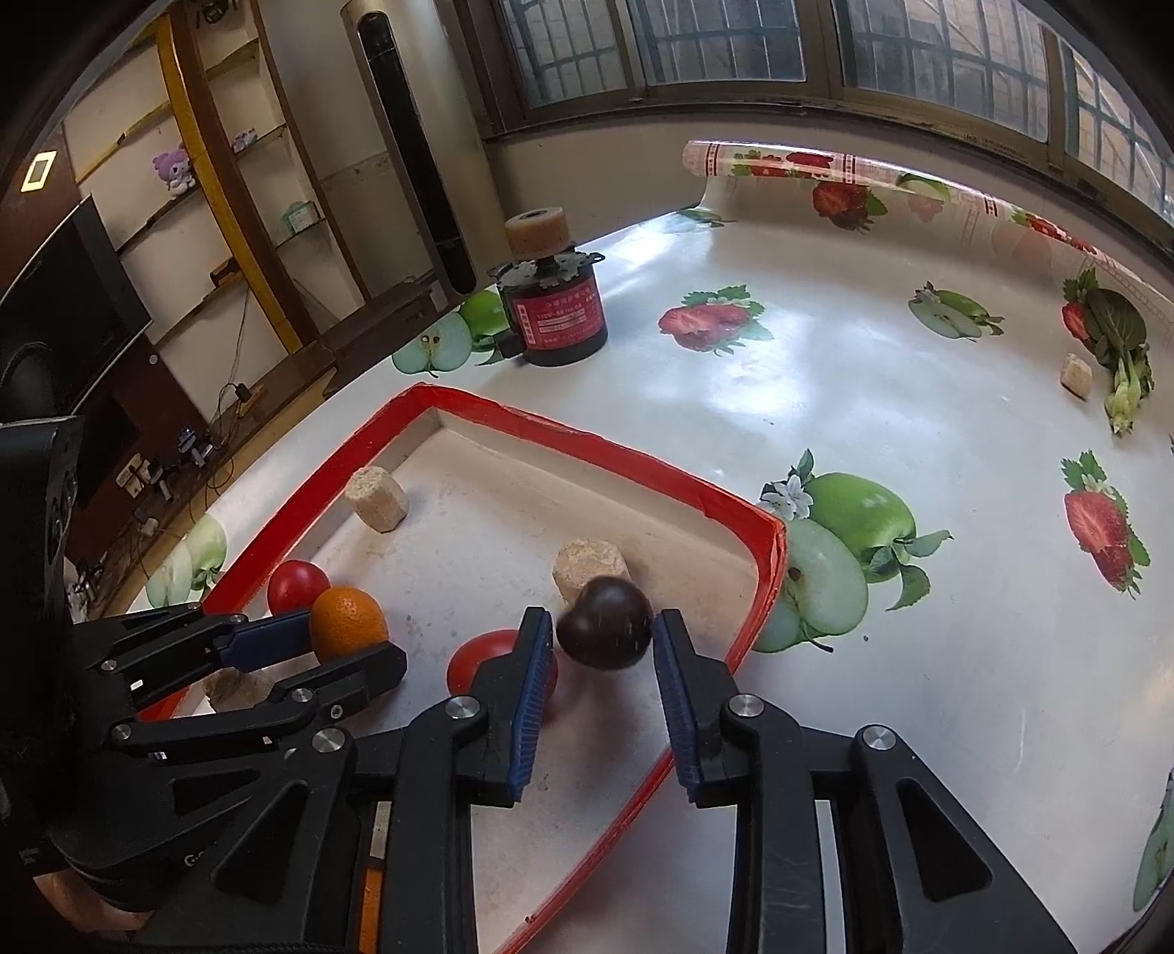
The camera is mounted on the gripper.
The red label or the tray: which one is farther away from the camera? red label
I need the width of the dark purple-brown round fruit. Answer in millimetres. 24
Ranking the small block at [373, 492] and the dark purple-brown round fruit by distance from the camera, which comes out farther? small block
